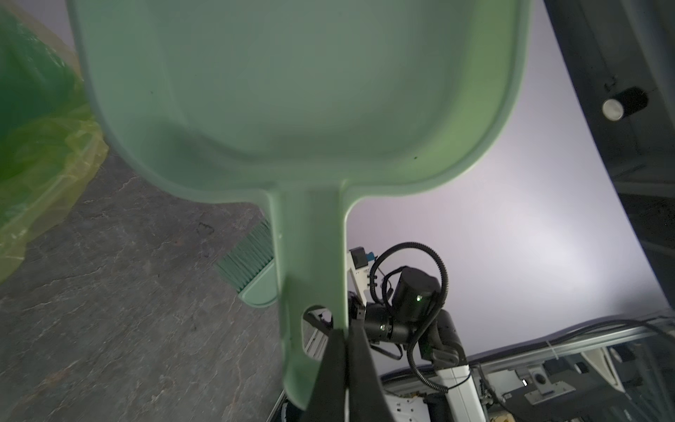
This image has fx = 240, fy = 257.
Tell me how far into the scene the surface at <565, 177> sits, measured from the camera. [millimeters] 641 mm.
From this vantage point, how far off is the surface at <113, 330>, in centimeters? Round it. 35 cm.
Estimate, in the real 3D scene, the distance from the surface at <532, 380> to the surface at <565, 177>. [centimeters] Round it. 54 cm.
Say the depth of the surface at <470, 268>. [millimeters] 734 mm.
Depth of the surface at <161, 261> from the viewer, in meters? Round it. 0.45 m.
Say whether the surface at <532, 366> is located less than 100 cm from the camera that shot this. Yes.
